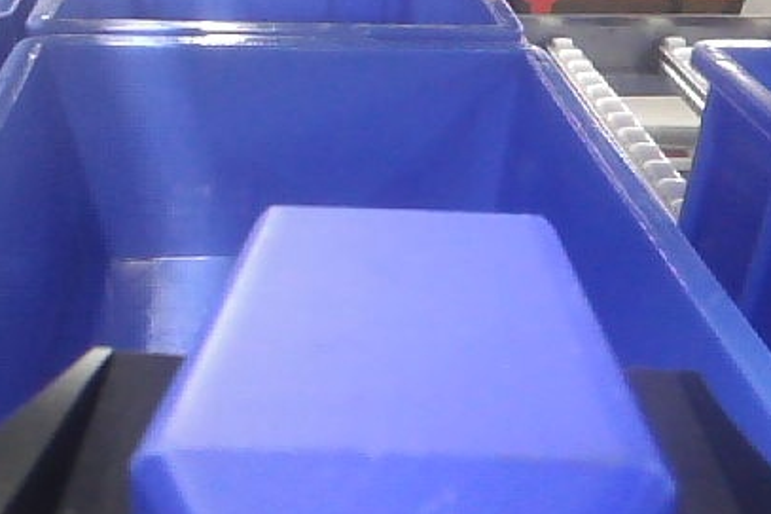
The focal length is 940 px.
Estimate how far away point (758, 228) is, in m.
0.589
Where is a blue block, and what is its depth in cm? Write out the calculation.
Pixel: (398, 416)
Endpoints: (133, 462), (663, 462)
Size in the image = 663 - 133 = 530 px
Actual size: about 4.1 cm
Depth = focal length * actual size / size in the image = 940 * 4.1 / 530 = 7.3 cm
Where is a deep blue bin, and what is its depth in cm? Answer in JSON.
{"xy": [334, 158], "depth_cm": 66.1}
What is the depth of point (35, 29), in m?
0.621
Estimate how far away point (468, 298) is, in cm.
9.8
